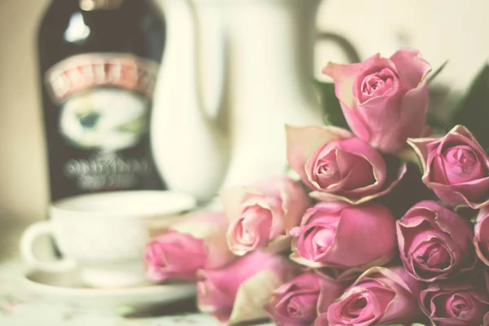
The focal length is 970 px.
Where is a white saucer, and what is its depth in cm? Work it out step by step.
Pixel: (104, 296)
Endpoints: (24, 286), (194, 296)
Apparent size = √((194 − 24)² + (296 − 286)²) = 170 px
Real size ≈ 9.6 cm
Distance = focal length × real size ÷ apparent size = 970 × 9.6 ÷ 170 = 54.8 cm
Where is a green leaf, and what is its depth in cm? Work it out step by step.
Pixel: (330, 104)
Endpoints: (319, 81), (341, 127)
Apparent size = √((341 − 319)² + (127 − 81)²) = 51 px
Real size ≈ 2.9 cm
Distance = focal length × real size ÷ apparent size = 970 × 2.9 ÷ 51 = 55.2 cm
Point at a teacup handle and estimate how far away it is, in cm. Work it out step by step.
Pixel: (30, 252)
Endpoints: (26, 230), (59, 271)
Apparent size = √((59 − 26)² + (271 − 230)²) = 53 px
Real size ≈ 3.3 cm
Distance = focal length × real size ÷ apparent size = 970 × 3.3 ÷ 53 = 60.4 cm
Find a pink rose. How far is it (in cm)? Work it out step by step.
Pixel: (338, 165)
Endpoints: (287, 142), (392, 187)
Apparent size = √((392 − 287)² + (187 − 142)²) = 114 px
Real size ≈ 5.7 cm
Distance = focal length × real size ÷ apparent size = 970 × 5.7 ÷ 114 = 48.5 cm
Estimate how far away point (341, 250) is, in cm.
47.1
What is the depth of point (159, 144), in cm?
64.0
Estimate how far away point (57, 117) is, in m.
0.662
